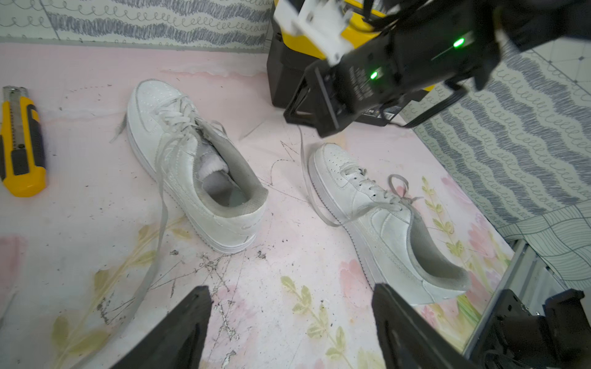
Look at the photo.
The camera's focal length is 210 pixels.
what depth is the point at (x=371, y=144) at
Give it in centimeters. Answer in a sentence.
The point at (x=371, y=144) has a depth from the camera of 51.8cm.
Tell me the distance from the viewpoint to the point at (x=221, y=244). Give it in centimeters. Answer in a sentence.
The distance between the lens and the point at (x=221, y=244) is 24.3cm.
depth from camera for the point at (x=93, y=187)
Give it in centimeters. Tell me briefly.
Measured from the camera, the point at (x=93, y=187) is 26.3cm away.
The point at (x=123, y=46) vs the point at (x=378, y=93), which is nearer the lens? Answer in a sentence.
Of the two, the point at (x=123, y=46) and the point at (x=378, y=93), the one nearest the camera is the point at (x=378, y=93).
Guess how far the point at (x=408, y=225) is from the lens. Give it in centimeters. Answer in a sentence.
Looking through the camera, the point at (x=408, y=225) is about 27.4cm away.
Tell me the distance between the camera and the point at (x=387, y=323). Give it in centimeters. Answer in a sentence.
Along the camera's viewing axis, the point at (x=387, y=323) is 8.5cm out.
